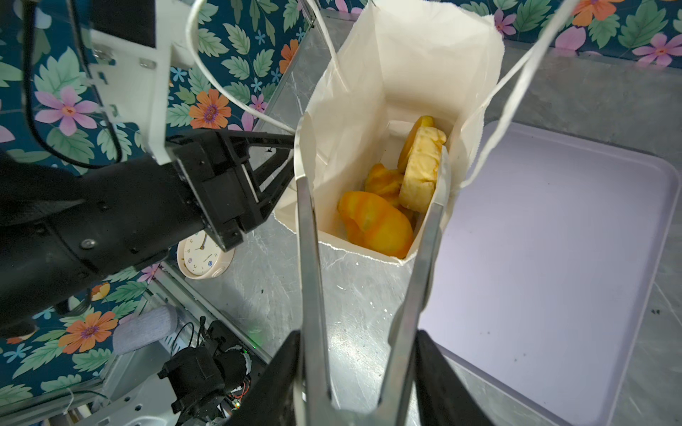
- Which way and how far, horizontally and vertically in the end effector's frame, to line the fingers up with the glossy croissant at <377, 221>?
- right 2.7 centimetres and down 5.4 centimetres
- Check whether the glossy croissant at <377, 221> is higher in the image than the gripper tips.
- yes
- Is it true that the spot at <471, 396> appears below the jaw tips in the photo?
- yes
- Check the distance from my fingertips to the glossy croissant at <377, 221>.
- 19.1 centimetres
